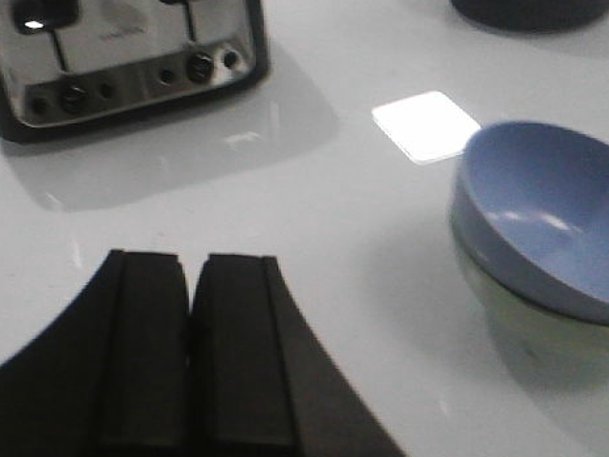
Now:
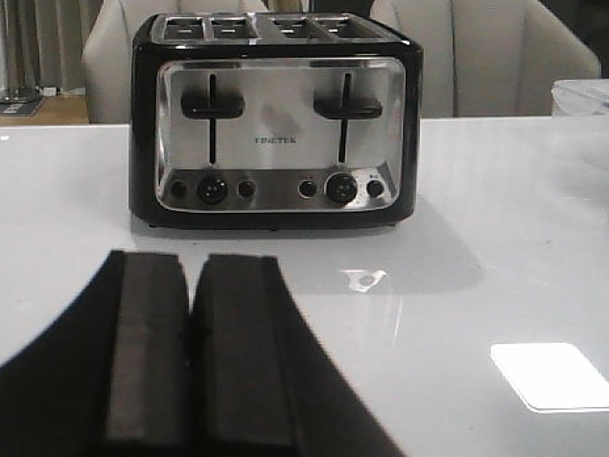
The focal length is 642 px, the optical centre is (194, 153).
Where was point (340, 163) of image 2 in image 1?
[193, 43]
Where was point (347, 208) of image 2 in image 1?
[209, 86]
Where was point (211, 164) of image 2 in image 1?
[65, 72]
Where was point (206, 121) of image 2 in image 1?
[44, 33]
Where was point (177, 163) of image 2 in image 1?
[28, 79]
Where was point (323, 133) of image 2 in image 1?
[168, 16]
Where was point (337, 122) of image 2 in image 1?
[179, 4]
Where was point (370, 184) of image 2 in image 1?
[226, 57]
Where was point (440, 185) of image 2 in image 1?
[293, 23]
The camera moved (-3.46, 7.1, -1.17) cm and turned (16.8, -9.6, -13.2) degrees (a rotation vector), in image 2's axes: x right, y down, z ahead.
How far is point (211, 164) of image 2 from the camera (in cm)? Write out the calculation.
Match in image 1: (65, 72)
Lens distortion: small
With the camera's turn undone = (65, 72) rotated by (-16.8, 9.6, 13.2) degrees = (174, 245)
Parallax in y = 245 − 164 = 81 px
Pixels from centre = 245 − 153 = 92 px
Depth = (focal length × move down − pixels from centre × move ahead) / parallax = (642 × 7.1 − 92 × (-1.17)) / 81 = (4558.2 − (-107.64)) / 81 = 4665.84 / 81 = 57.6 cm
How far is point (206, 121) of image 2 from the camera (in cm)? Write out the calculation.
Match in image 1: (44, 33)
Lens distortion: small
With the camera's turn undone = (44, 33) rotated by (-16.8, 9.6, 13.2) degrees = (164, 204)
Parallax in y = 204 − 121 = 83 px
Pixels from centre = 204 − 153 = 51 px
Depth = (focal length × move down − pixels from centre × move ahead) / parallax = (642 × 7.1 − 51 × (-1.17)) / 83 = (4558.2 − (-59.67)) / 83 = 4617.87 / 83 = 55.6 cm
